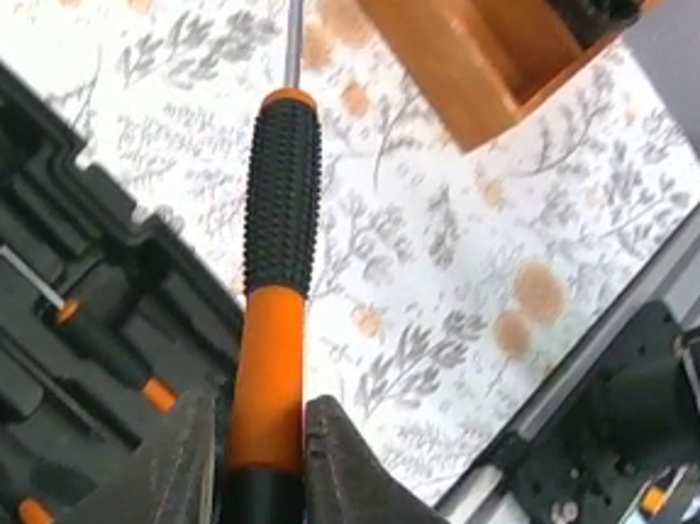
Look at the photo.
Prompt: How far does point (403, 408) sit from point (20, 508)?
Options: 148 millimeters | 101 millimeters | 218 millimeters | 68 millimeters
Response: 218 millimeters

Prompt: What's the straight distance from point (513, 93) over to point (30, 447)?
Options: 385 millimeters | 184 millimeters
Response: 385 millimeters

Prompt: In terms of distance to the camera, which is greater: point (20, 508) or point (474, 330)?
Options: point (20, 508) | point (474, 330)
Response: point (474, 330)

